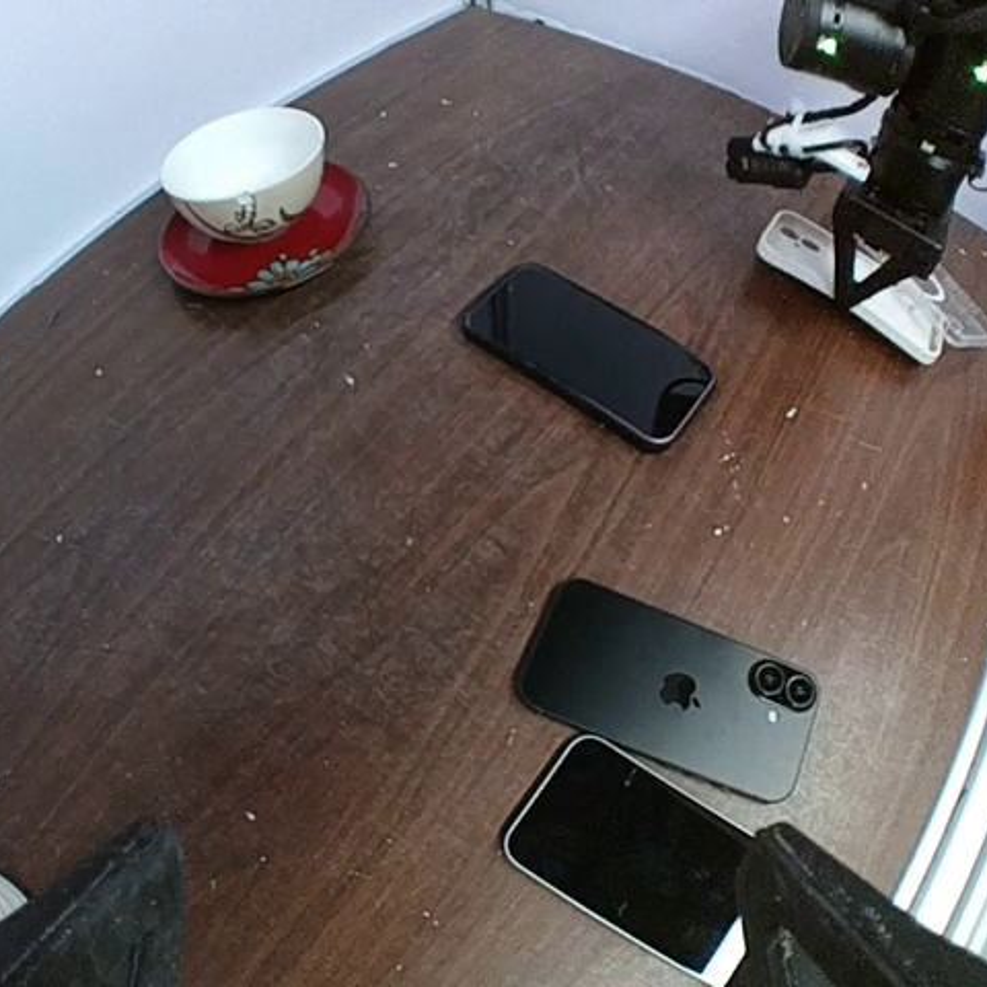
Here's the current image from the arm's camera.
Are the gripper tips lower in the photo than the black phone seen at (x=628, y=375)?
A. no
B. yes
B
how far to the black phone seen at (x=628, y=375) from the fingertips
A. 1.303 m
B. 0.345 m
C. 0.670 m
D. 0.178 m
B
